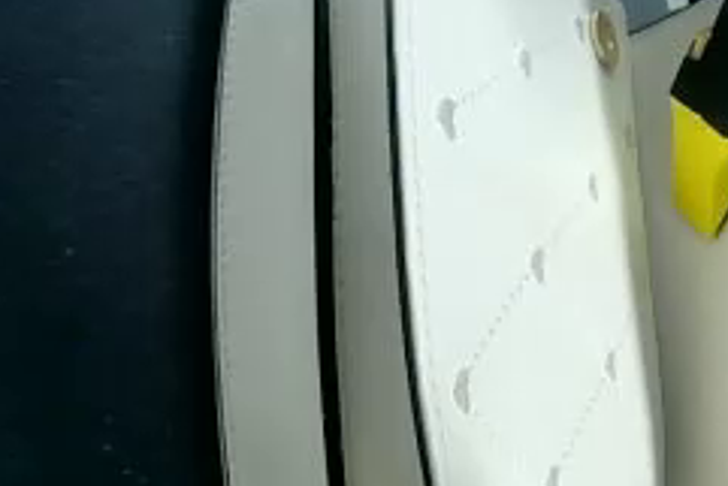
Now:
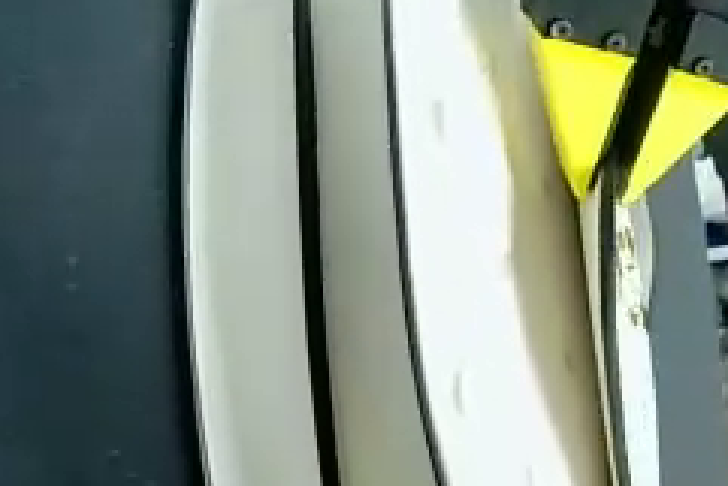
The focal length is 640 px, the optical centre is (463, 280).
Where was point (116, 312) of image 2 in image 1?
[113, 307]
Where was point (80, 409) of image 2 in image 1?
[74, 404]
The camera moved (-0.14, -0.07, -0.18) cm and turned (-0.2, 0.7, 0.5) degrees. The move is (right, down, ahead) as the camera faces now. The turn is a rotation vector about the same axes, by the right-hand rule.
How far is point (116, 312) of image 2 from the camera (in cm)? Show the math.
Same point in image 1: (113, 307)
Lens distortion: too large to triangulate
Depth ~ 11.2 cm
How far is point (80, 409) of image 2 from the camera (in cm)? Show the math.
Same point in image 1: (74, 404)
Lens distortion: too large to triangulate
Depth ~ 10.2 cm
